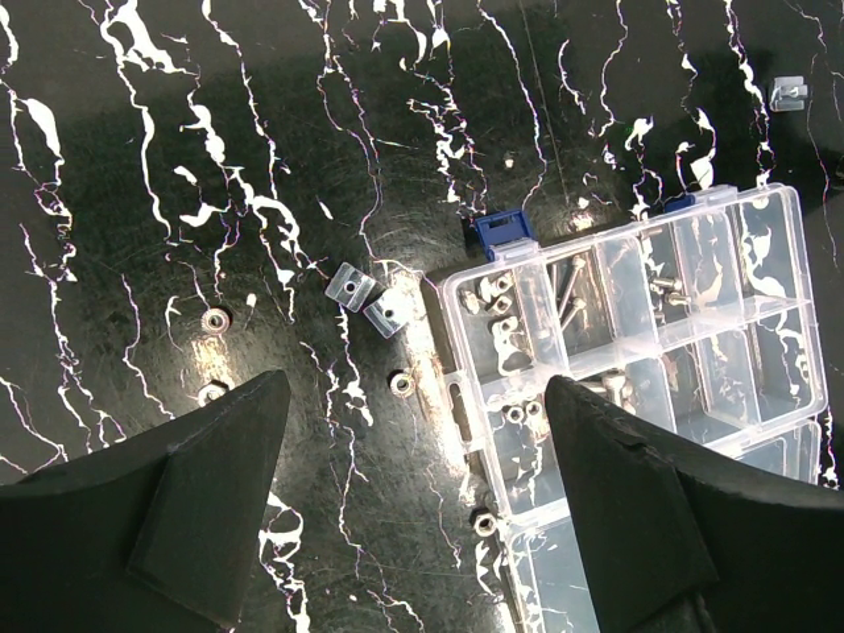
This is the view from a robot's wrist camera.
[request] What distance along the pointing axis separates the jaws from the square nut at pixel (787, 92)?
[a] 0.102 meters [b] 0.219 meters [c] 0.047 meters
[reply] [b]
[request] How far past the fingertips, in the pointing direction, is the round nut at pixel (400, 383)?
[a] 0.122 meters [b] 0.074 meters
[reply] [b]
[request] The square nut at pixel (787, 92) sits on which side of the fingers, left or right?
[a] right [b] left
[reply] [a]
